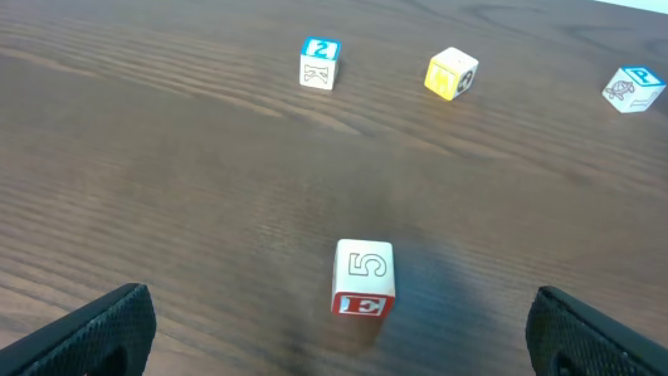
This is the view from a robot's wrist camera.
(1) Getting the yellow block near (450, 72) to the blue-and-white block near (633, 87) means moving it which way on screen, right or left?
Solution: Right.
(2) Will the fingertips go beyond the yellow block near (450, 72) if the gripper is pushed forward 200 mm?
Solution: No.
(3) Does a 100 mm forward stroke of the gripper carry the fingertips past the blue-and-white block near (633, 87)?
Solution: No.
